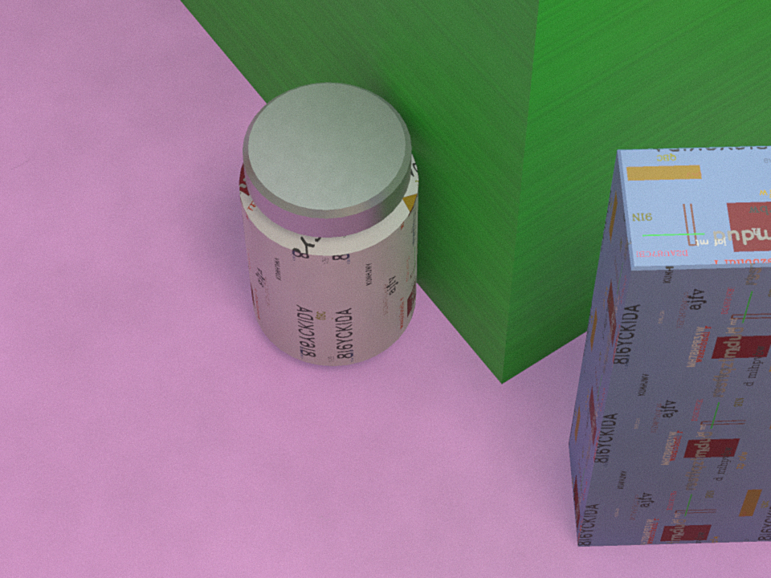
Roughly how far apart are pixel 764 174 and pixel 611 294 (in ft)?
0.187

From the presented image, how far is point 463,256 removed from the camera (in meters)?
0.655

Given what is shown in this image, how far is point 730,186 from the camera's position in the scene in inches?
20.38

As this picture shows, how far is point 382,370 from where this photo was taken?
0.690 m

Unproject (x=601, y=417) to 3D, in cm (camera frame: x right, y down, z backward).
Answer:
(6.5, 3.9, -57.7)

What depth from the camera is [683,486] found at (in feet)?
2.017

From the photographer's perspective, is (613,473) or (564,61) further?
(613,473)

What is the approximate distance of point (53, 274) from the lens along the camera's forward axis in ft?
2.338

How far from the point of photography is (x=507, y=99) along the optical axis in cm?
55.9

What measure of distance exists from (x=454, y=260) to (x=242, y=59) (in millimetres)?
145

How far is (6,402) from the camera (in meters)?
0.684

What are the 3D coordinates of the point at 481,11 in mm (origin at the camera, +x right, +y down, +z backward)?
(27, -79, -544)

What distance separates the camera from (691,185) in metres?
0.518

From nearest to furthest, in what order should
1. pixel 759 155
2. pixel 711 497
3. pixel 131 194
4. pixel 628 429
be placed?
pixel 759 155
pixel 628 429
pixel 711 497
pixel 131 194

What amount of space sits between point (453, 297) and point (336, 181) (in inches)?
3.50

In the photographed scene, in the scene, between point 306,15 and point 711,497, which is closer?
point 711,497

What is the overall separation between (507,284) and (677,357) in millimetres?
101
